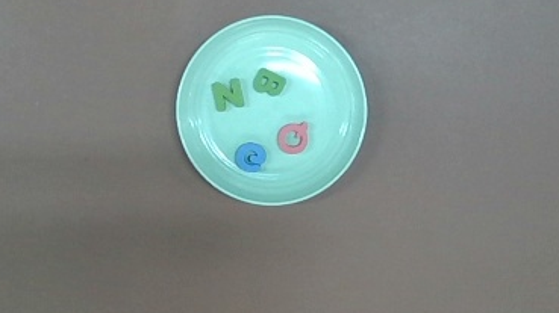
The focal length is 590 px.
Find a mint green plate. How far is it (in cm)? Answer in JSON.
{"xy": [271, 103], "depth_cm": 63.1}
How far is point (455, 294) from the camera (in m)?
0.65
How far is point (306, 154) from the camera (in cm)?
63.4
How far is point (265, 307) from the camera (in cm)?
65.5
